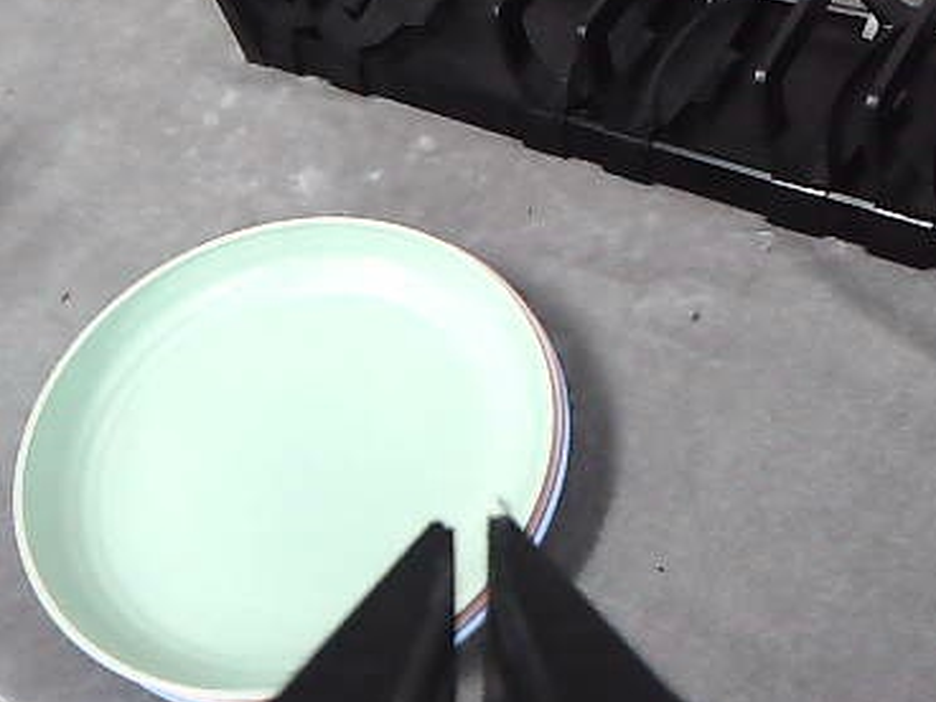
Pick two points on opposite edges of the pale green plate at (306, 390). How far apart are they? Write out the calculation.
Physical size ≈ 21.0 cm
Opposite edges: (23, 553), (554, 356)
Apparent size = √((554 - 23)² + (553 - 356)²) = 566 px
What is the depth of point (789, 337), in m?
0.44
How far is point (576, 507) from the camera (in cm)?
42.1
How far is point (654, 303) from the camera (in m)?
0.47
